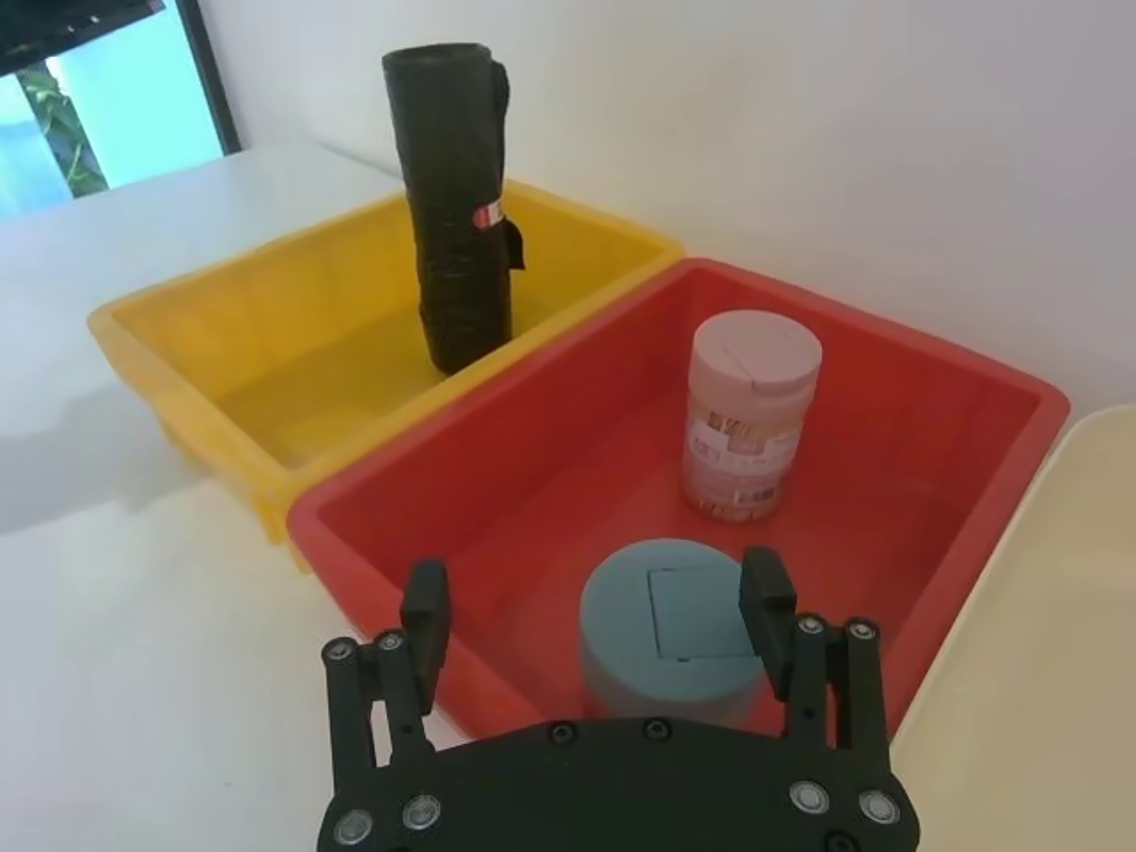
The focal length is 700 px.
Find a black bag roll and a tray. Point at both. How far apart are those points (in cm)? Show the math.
Black bag roll: pixel (448, 89), depth ≈ 29.2 cm
Tray: pixel (545, 471), depth ≈ 31.7 cm
Difference in the image plane ≈ 16.7 cm
Depth difference = 31.7 - 29.2 = 2.5 cm
Total distance = √(difference in the image plane² + depth difference²) = √(16.7² + 2.5²) = 16.9 cm
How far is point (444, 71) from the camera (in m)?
0.29
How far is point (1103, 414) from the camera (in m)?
0.24
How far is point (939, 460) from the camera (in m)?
0.30
